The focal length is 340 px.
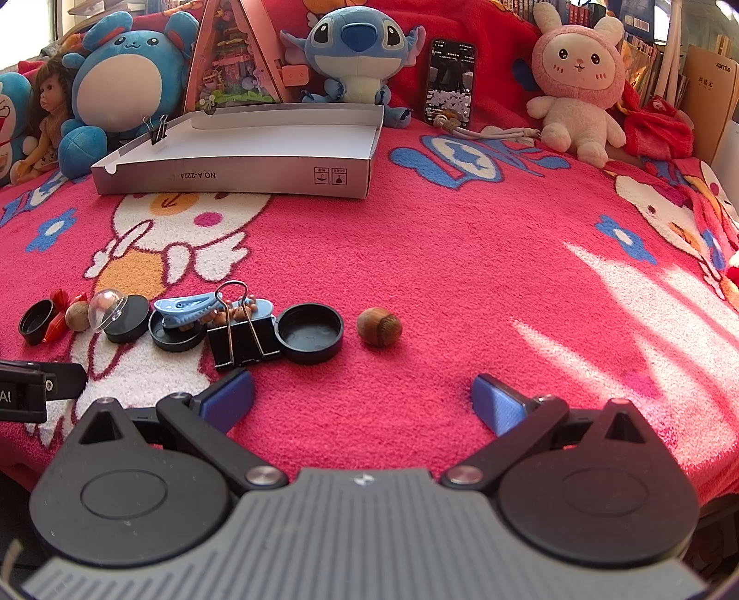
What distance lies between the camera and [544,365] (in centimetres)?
15.8

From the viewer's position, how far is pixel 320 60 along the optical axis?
0.394 m

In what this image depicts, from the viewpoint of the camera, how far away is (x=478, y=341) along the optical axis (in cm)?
17.1

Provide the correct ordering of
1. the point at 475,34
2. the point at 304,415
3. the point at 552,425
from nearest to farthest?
the point at 552,425
the point at 304,415
the point at 475,34

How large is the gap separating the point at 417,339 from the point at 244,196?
19.3 centimetres

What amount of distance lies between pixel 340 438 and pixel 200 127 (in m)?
0.498

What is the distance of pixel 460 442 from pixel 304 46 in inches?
20.97

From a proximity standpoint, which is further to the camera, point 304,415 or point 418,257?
point 418,257

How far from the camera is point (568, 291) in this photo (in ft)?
0.660

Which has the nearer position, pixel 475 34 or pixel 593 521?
pixel 593 521

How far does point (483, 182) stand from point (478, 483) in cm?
31.6

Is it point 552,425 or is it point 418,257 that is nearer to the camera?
point 552,425

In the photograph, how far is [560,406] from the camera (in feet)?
0.259

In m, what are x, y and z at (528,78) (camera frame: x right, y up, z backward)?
(0.287, 0.379, -0.468)

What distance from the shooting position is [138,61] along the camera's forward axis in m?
0.327

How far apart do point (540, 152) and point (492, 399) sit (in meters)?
0.421

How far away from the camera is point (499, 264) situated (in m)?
0.218

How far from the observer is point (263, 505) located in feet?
0.155

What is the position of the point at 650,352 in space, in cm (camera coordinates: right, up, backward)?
(18.3, -3.8, -16.3)

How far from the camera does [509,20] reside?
15.88 inches

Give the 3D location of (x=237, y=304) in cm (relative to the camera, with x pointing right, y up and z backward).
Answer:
(-6.8, -0.6, -17.3)

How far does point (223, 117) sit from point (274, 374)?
1.433 feet

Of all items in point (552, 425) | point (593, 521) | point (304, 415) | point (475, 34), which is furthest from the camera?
point (475, 34)
